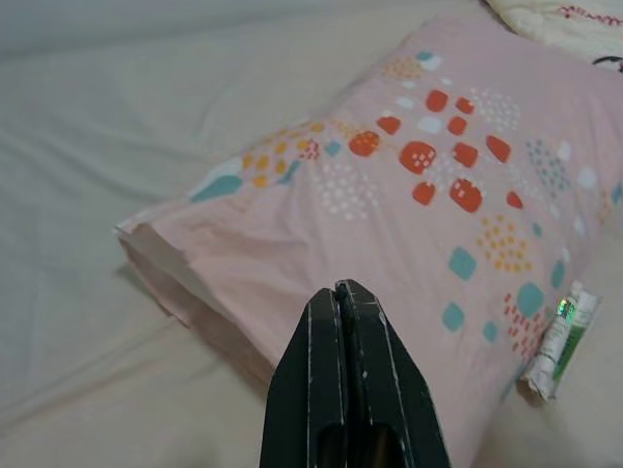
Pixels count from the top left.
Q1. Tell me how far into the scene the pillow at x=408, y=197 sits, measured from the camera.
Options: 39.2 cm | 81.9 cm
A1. 39.2 cm

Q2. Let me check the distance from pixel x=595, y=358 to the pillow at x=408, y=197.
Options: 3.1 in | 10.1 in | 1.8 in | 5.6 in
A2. 10.1 in

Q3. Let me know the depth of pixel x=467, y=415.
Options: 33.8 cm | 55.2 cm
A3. 33.8 cm

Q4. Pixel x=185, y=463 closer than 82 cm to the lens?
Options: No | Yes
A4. Yes

